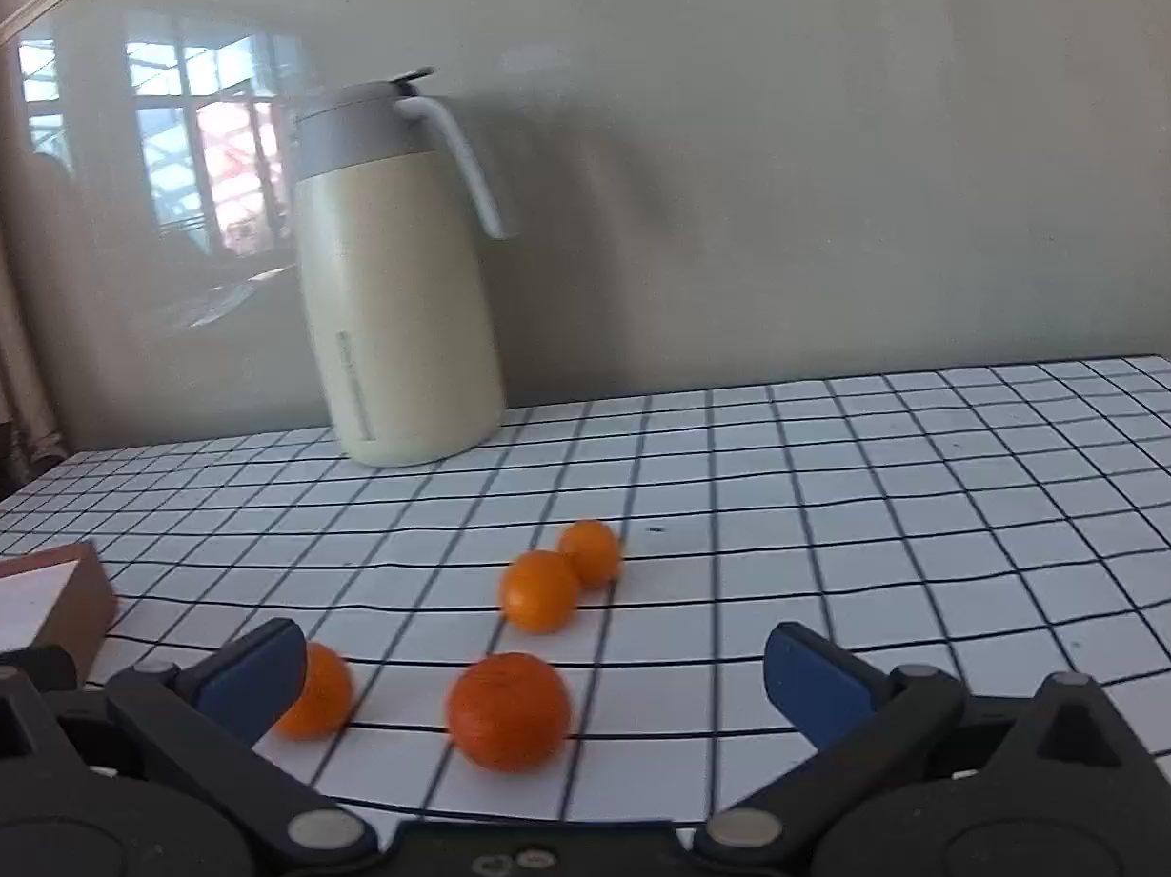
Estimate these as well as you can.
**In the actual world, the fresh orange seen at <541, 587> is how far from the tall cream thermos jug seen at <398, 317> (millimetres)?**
Estimated: 252 mm.

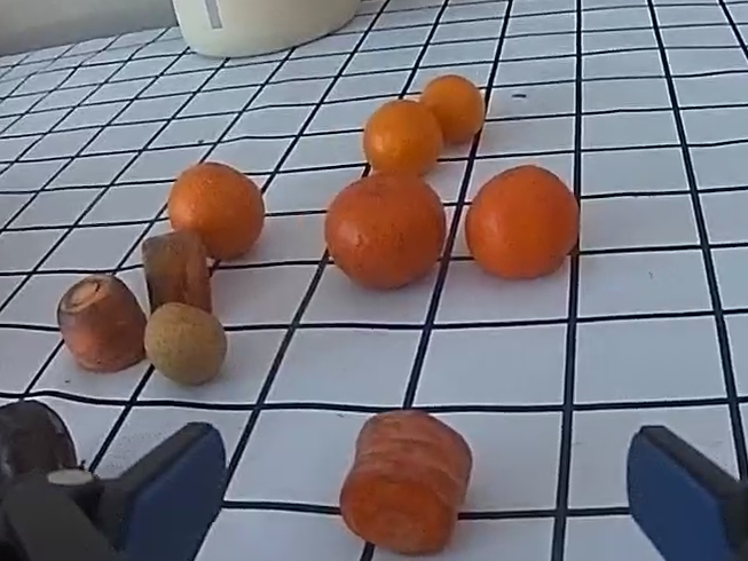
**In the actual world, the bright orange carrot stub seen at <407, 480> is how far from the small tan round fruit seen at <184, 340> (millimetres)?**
Estimated: 103 mm.

